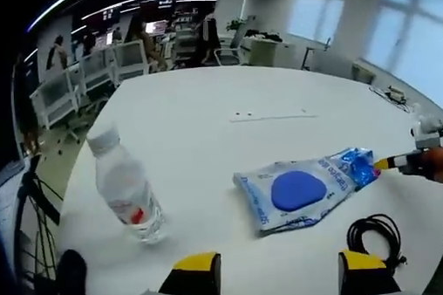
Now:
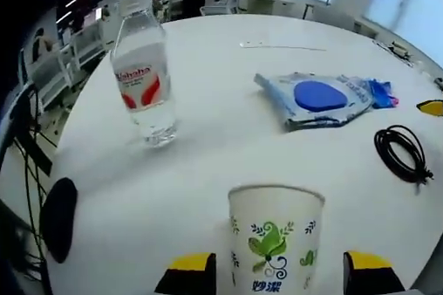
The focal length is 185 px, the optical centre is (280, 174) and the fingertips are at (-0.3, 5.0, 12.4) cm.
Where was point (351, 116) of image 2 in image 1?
[326, 211]
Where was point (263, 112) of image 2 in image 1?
[240, 213]
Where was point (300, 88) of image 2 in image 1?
[278, 184]
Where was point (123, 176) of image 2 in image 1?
[123, 263]
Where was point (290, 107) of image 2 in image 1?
[265, 211]
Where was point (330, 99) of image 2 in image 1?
[308, 194]
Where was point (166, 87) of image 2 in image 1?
[149, 209]
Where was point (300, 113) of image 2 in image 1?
[273, 217]
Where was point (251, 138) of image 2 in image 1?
[227, 244]
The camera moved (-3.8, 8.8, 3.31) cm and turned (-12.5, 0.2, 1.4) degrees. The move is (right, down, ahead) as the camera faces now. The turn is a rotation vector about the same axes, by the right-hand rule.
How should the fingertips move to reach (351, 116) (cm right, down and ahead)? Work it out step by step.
Same point in image 1: (326, 211)
Lens distortion: too large to triangulate
Estimated depth ~ 27.4 cm
Right of the camera ~ 11.6 cm
Down from the camera ~ -9.4 cm
From the fingertips = (right, down, depth) - fingertips = (11.6, -9.4, 27.4) - (-0.3, 5.0, 12.4) = (11.9, -14.4, 15.0) cm
Between the fingers? no
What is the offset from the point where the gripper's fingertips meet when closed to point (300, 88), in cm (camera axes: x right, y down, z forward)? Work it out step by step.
Same point in image 1: (278, 184)
Lens distortion: too large to triangulate
Estimated depth ~ 27.8 cm
Right of the camera ~ 3.3 cm
Down from the camera ~ -14.0 cm
From the fingertips = (right, down, depth) - fingertips = (3.3, -14.0, 27.8) - (-0.3, 5.0, 12.4) = (3.6, -19.0, 15.4) cm
Between the fingers? no
